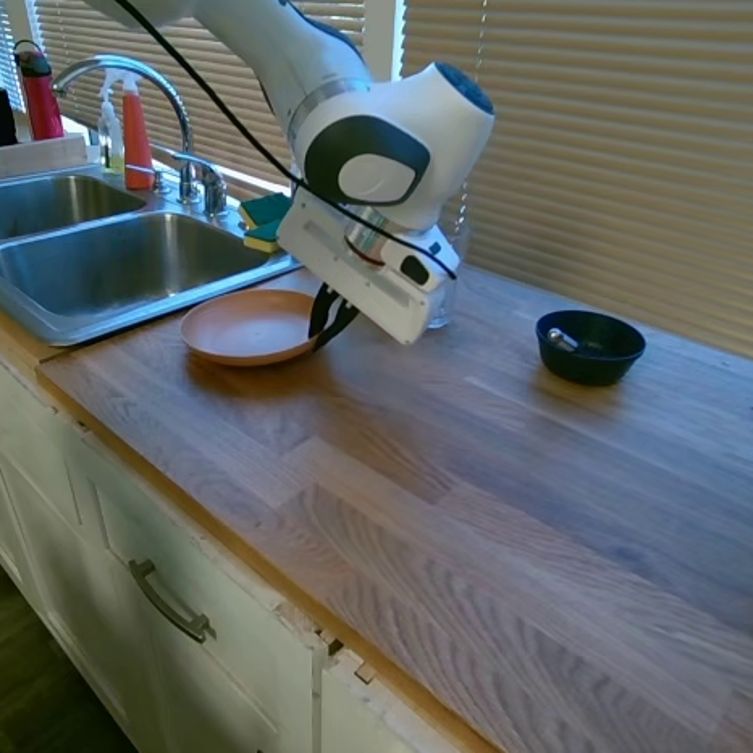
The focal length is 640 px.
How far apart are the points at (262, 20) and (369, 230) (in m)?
0.201
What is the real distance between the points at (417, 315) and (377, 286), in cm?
5.3
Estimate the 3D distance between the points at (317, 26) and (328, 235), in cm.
19.6
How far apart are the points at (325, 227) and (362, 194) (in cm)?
13.8
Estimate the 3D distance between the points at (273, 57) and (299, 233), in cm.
18.6
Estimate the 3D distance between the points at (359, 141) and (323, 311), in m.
0.259
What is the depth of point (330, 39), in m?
0.557
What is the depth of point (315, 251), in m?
0.691
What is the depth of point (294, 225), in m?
0.690
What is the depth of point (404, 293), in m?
0.658
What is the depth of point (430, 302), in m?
0.636
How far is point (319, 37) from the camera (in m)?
0.552
